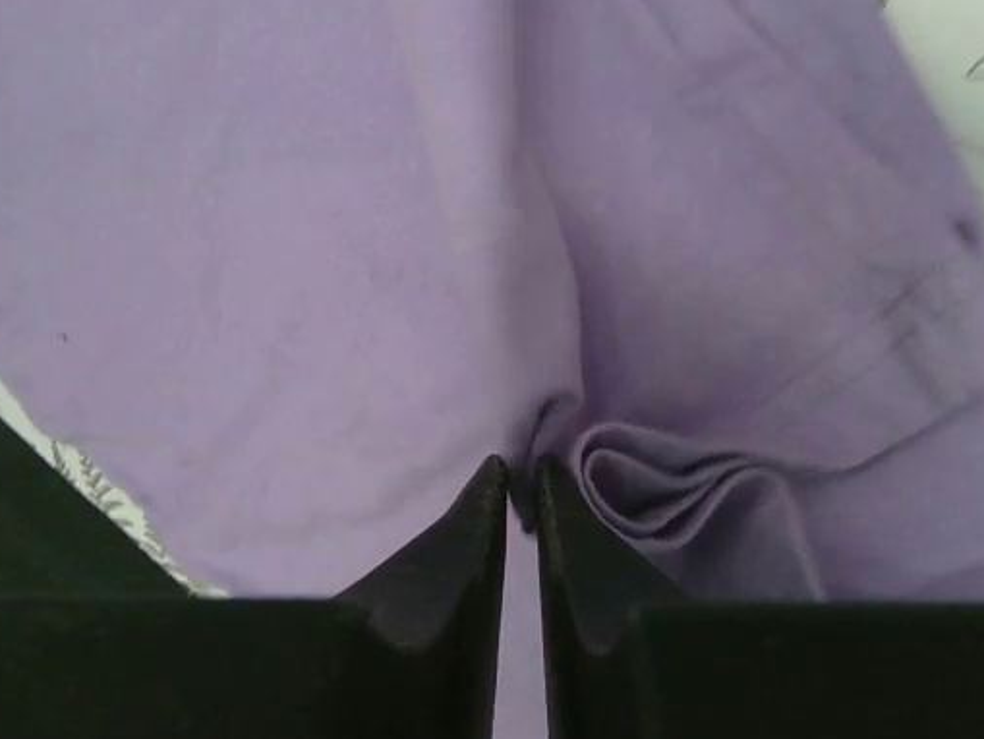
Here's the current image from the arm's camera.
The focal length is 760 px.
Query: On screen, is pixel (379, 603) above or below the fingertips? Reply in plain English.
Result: Pixel (379, 603) appears below the fingertips in the photo.
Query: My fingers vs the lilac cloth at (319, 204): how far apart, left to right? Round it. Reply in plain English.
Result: Centering the tool tip on the lilac cloth calls for a sideways translation of 6 cm to the left.
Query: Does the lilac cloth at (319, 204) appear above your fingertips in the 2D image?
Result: Yes.
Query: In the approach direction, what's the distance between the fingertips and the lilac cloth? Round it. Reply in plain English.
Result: The gripper's remaining advance to be level with the lilac cloth is 9 cm.
